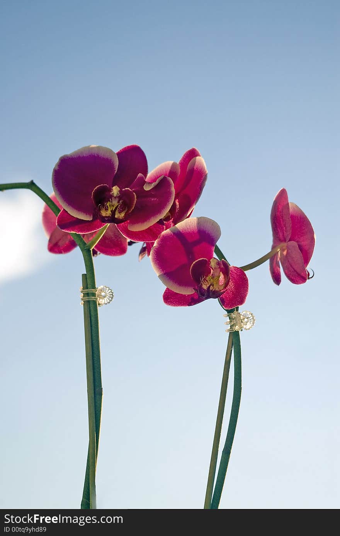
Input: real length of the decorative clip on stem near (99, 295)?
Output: 22 millimeters
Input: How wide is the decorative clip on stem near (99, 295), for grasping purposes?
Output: 13 millimeters
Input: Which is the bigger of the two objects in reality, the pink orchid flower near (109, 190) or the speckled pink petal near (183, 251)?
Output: The pink orchid flower
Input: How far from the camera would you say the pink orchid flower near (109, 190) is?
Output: 533 millimeters
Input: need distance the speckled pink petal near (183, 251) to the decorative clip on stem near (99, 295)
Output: 64 millimeters
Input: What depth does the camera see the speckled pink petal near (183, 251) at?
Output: 530 millimeters
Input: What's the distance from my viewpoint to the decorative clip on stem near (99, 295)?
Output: 540 millimeters
